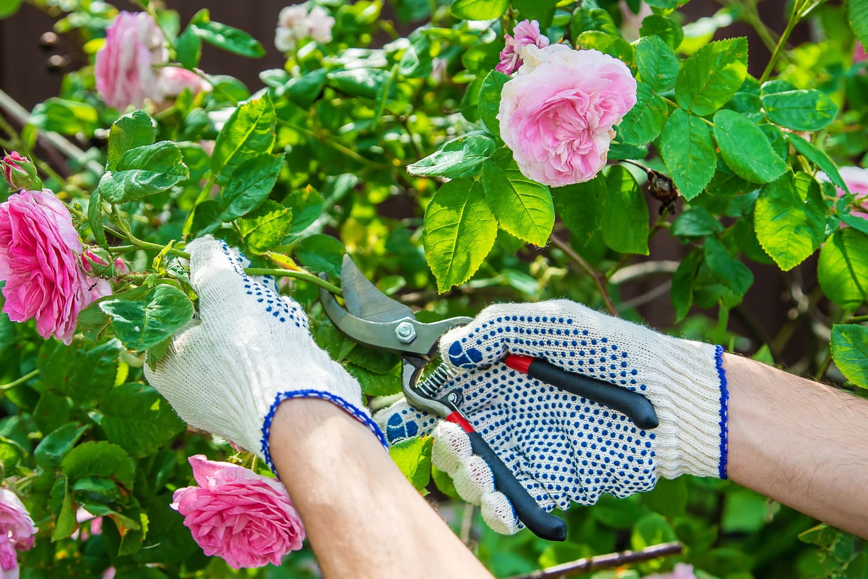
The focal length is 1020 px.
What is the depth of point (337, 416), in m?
0.52
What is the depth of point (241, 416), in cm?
53.4
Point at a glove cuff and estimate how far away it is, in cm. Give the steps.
Location: (693, 412)
Edge pixels: (691, 473), (694, 343)
Apparent size = √((694 − 691)² + (473 − 343)²) = 130 px
Physical size ≈ 7.7 cm
Distance = focal length × physical size ÷ apparent size = 1020 × 7.7 ÷ 130 = 60.4 cm
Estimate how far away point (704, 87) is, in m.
0.57
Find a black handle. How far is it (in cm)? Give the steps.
Location: (592, 391)
Edge pixels: (509, 356), (656, 417)
Apparent size = √((656 − 509)² + (417 − 356)²) = 159 px
Physical size ≈ 9.3 cm
Distance = focal length × physical size ÷ apparent size = 1020 × 9.3 ÷ 159 = 59.7 cm
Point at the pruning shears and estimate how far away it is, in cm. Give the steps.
Location: (447, 404)
Edge pixels: (319, 276), (653, 427)
Apparent size = √((653 − 319)² + (427 − 276)²) = 367 px
Physical size ≈ 21.9 cm
Distance = focal length × physical size ÷ apparent size = 1020 × 21.9 ÷ 367 = 60.9 cm
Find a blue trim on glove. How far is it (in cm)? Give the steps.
Location: (723, 410)
Edge pixels: (721, 345), (725, 477)
Apparent size = √((725 − 721)² + (477 − 345)²) = 132 px
Physical size ≈ 7.8 cm
Distance = focal length × physical size ÷ apparent size = 1020 × 7.8 ÷ 132 = 60.3 cm
